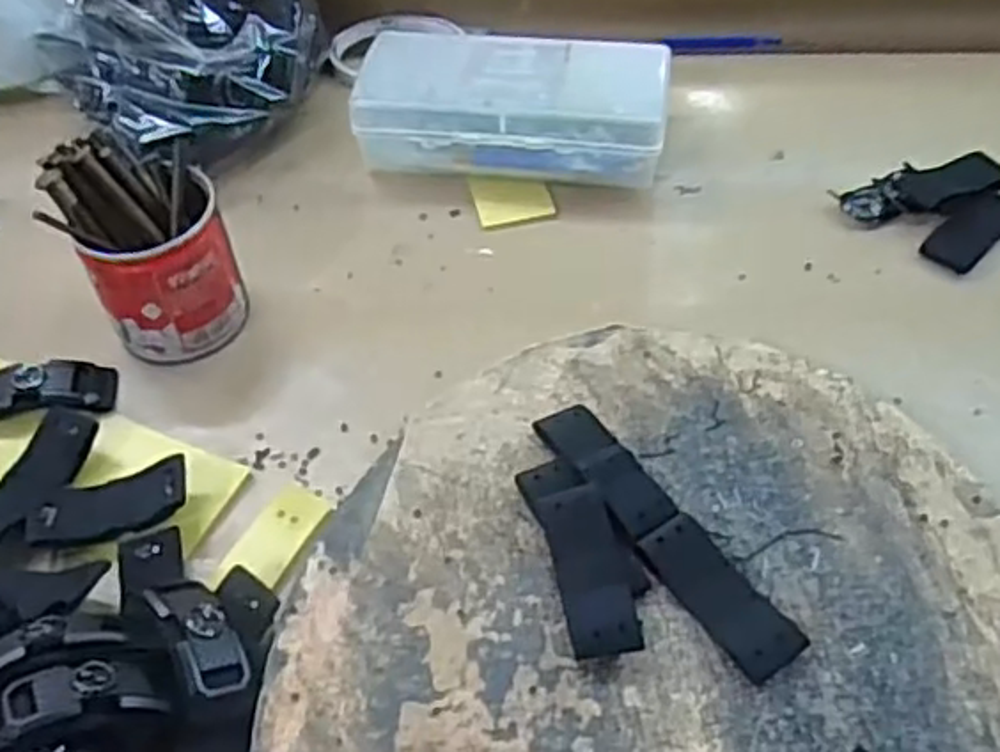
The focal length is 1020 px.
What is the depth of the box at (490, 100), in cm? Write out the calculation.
Opposite edges: (349, 98), (666, 120)
Actual size ~ 17.1 cm
Apparent size = sqrt((666 - 349)**2 + (120 - 98)**2) = 318 px
Depth = focal length * actual size / apparent size = 1020 * 17.1 / 318 = 54.8 cm
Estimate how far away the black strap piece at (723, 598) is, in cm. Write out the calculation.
Opposite edges: (658, 527), (785, 665)
Actual size ~ 6.9 cm
Apparent size = sqrt((785 - 658)**2 + (665 - 527)**2) = 188 px
Depth = focal length * actual size / apparent size = 1020 * 6.9 / 188 = 37.4 cm
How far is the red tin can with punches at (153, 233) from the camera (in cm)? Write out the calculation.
Opposite edges: (74, 138), (223, 348)
Actual size ~ 11.8 cm
Apparent size = sqrt((223 - 74)**2 + (348 - 138)**2) = 257 px
Depth = focal length * actual size / apparent size = 1020 * 11.8 / 257 = 46.8 cm
